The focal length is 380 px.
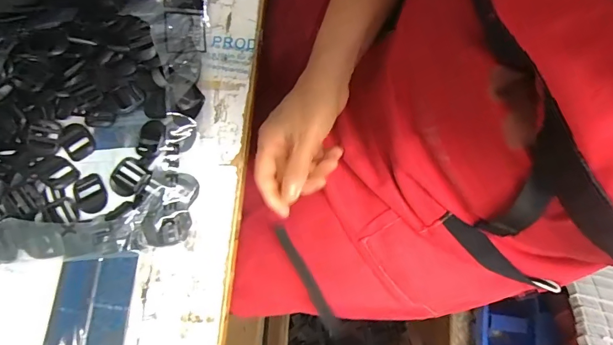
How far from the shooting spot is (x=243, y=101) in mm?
404

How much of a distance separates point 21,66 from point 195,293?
29.2cm

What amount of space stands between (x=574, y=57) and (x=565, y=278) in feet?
0.936

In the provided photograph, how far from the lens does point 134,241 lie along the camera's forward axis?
14.85 inches

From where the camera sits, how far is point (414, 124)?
333 millimetres

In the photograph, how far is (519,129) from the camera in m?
0.259

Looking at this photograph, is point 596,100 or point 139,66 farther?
point 139,66

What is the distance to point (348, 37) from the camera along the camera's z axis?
33.8cm

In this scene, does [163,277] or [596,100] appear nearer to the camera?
[596,100]

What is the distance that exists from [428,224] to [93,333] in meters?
0.345

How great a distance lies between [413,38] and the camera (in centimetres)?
31.0

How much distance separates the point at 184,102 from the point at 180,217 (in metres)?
0.118

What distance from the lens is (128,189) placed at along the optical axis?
388 millimetres

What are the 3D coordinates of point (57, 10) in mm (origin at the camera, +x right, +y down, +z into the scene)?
(-252, -164, 369)

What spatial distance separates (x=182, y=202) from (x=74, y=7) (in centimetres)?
23.0

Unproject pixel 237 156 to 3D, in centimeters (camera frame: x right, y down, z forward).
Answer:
(-7.3, -1.7, 39.9)

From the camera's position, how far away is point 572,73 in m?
0.188

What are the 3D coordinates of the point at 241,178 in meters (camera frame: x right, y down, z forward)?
(-0.069, 0.006, 0.400)

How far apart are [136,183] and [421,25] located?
1.022 ft

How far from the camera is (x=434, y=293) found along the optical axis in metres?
0.424

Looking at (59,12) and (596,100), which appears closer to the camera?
(596,100)
